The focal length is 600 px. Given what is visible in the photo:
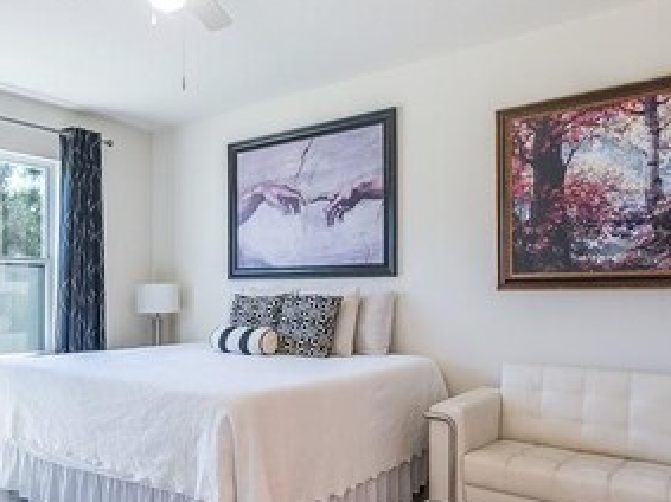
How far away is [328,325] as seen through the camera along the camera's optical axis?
3.76 metres

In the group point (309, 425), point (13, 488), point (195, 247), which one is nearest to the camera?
point (309, 425)

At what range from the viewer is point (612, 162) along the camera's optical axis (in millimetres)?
3382

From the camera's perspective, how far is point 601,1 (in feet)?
11.1

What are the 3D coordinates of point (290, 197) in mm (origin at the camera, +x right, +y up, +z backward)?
(-364, 365, -4341)

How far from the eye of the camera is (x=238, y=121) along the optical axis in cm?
469

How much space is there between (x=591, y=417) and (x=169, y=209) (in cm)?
345

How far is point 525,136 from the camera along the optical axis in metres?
3.58

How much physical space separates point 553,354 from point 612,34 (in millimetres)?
1625

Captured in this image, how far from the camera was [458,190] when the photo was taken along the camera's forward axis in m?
3.79

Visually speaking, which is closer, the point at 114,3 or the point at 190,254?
the point at 114,3

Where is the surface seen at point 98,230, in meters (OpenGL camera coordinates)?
(-1.86, 0.16, -4.43)

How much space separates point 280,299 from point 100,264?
1.51 meters

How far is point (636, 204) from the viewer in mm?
3315

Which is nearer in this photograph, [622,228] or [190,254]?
[622,228]

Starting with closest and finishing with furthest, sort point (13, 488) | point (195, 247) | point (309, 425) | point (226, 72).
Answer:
point (309, 425), point (13, 488), point (226, 72), point (195, 247)

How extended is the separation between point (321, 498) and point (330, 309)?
1.47 metres

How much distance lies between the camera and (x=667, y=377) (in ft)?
10.0

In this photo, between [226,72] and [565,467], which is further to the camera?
[226,72]

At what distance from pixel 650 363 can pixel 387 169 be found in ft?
5.70

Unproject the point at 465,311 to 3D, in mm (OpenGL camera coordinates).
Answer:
(697, -367, -3737)

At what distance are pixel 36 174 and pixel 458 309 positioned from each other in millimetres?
3095

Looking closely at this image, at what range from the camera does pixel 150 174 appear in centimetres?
512
